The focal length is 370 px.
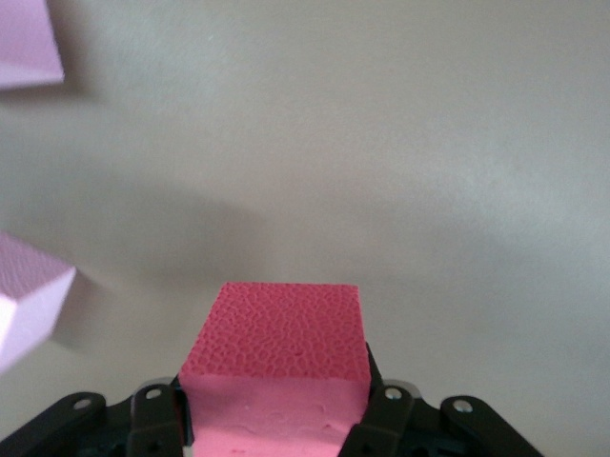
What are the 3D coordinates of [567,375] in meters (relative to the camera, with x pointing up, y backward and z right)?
(-0.119, -0.303, 0.215)

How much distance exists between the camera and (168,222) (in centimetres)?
26.5

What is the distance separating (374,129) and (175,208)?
0.149 meters

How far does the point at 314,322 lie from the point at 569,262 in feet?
0.799

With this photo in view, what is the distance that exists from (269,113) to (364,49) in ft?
0.244

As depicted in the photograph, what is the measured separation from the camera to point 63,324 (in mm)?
285

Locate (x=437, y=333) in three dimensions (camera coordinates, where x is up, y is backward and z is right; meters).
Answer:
(-0.080, -0.291, 0.103)

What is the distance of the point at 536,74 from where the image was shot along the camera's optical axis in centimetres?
24.4

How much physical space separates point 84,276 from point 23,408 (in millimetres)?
134

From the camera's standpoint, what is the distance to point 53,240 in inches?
10.55

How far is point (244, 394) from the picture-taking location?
112 millimetres

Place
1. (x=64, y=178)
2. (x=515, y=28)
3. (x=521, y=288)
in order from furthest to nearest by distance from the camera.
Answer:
1. (x=521, y=288)
2. (x=64, y=178)
3. (x=515, y=28)

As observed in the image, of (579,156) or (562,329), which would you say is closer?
(579,156)

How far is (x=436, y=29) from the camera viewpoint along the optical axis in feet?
0.775

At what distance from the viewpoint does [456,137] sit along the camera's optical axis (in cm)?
25.3

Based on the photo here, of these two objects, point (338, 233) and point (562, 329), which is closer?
point (338, 233)

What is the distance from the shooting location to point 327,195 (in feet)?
0.859
